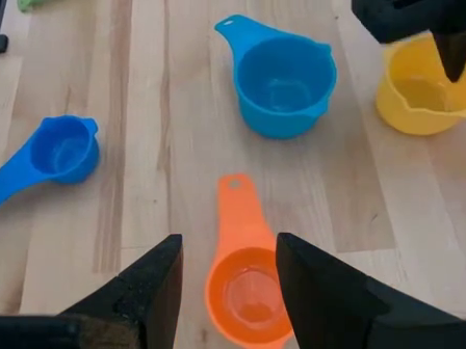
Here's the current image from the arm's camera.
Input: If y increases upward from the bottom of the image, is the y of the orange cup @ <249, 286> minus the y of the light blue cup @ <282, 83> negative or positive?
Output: negative
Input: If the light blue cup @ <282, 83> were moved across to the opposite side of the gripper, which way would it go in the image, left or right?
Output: left
